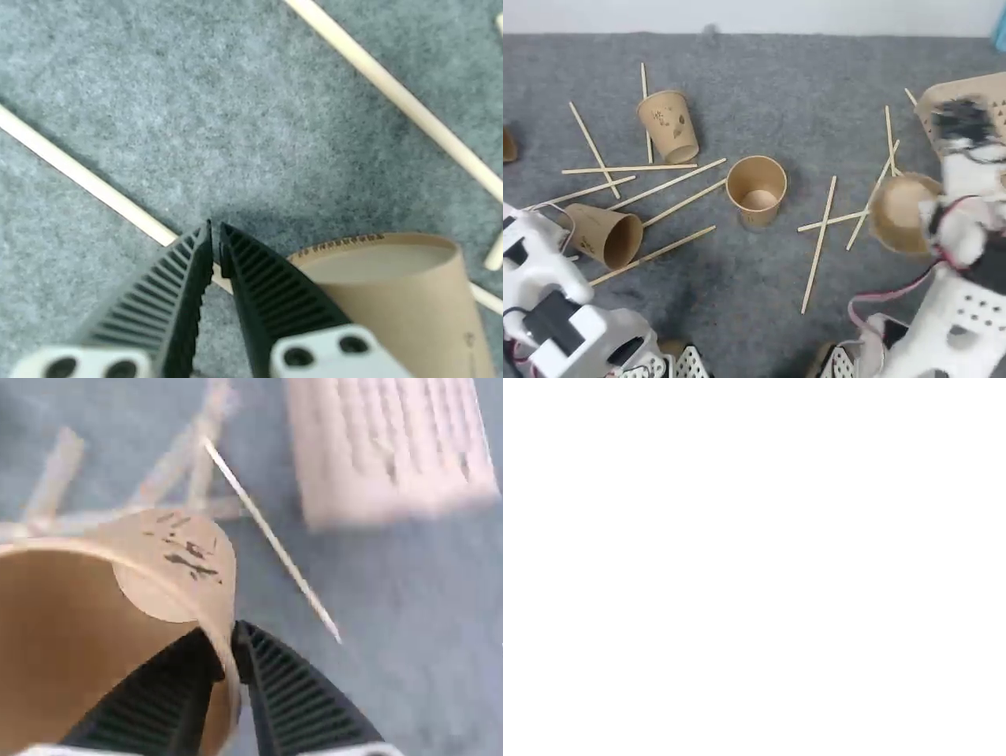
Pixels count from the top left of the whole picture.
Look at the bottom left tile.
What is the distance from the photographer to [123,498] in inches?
11.51

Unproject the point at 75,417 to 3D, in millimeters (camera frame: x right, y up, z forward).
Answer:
(-125, 106, 288)

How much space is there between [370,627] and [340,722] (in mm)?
262

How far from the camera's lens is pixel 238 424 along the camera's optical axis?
1.052 feet

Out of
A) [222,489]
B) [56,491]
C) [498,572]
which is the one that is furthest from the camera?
[498,572]

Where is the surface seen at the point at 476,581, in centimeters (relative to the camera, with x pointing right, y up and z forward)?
(21.2, -1.4, 37.1)

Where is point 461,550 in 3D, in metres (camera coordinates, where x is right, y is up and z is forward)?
(0.196, 0.016, 0.369)

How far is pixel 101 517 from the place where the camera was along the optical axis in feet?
0.940

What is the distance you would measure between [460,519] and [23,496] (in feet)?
1.194

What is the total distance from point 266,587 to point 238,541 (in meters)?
0.043

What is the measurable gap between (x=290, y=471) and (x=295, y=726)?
26.9 centimetres

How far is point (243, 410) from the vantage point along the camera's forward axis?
0.323m

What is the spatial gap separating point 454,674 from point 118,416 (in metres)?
0.353

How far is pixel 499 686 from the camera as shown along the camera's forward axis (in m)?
0.369

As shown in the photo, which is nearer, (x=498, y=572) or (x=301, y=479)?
(x=301, y=479)

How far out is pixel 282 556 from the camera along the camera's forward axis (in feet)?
1.047

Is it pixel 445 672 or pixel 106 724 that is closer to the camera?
pixel 106 724

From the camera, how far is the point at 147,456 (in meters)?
0.300

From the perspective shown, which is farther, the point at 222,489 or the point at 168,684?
the point at 222,489

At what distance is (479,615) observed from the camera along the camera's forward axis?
368 mm

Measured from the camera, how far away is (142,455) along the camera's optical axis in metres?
0.299

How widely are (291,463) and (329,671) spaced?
174 millimetres

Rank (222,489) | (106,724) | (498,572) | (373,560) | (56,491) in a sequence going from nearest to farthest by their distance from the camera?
(106,724) < (56,491) < (222,489) < (373,560) < (498,572)
